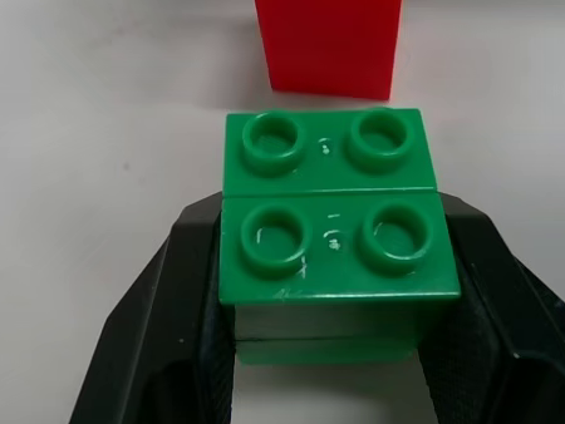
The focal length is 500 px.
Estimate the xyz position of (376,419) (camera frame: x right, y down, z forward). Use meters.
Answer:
(0.016, 0.036, 0.088)

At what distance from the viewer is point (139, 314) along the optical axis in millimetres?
68

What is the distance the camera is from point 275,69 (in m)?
0.12

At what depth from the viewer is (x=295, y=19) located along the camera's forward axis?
10.6cm

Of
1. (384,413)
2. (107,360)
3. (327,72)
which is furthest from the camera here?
(327,72)

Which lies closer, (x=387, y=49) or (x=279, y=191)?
(x=279, y=191)

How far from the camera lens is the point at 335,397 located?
0.09 metres

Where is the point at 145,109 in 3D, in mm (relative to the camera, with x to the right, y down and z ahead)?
(-38, -28, 134)

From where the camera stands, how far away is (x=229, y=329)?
7.7 cm

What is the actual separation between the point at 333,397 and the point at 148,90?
9.5 centimetres

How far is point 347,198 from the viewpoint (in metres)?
0.07

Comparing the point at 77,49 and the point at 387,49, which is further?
the point at 77,49

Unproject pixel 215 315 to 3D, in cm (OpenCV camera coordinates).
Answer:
(-0.9, 1.4, 6.8)

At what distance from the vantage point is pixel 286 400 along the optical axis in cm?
9.1

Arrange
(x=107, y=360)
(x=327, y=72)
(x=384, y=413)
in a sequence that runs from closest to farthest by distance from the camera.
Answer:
(x=107, y=360), (x=384, y=413), (x=327, y=72)

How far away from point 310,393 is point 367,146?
4.6 cm

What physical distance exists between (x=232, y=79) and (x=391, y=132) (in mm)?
67

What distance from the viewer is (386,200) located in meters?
0.07

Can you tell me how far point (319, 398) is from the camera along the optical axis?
0.298 feet

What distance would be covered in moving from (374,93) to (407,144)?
51 millimetres

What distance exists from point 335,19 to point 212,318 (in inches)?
2.78

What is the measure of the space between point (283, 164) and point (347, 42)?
0.160 ft
